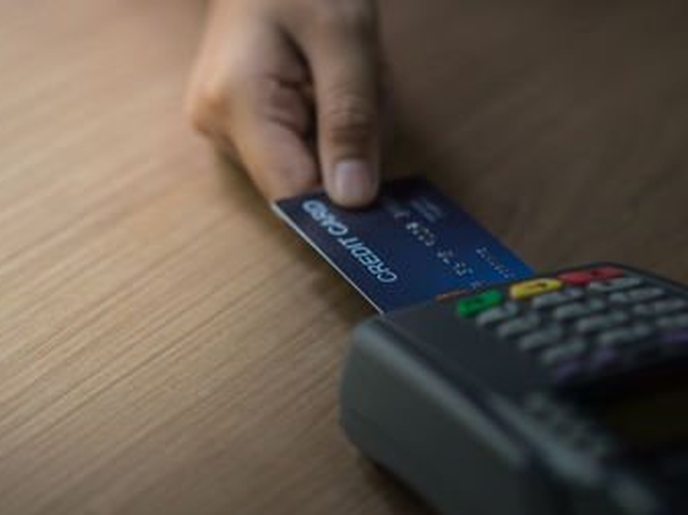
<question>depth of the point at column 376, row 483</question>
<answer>37.9 centimeters</answer>
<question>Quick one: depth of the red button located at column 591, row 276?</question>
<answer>38.7 centimeters</answer>
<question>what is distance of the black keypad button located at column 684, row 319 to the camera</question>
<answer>36.2 centimeters</answer>
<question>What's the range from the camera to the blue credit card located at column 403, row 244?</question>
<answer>43.6 centimeters</answer>
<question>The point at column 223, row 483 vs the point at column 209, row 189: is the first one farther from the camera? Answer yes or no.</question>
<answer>no</answer>
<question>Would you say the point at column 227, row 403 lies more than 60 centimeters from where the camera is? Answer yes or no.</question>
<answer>no</answer>
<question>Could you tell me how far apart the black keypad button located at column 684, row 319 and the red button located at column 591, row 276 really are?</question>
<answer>3.3 centimeters</answer>
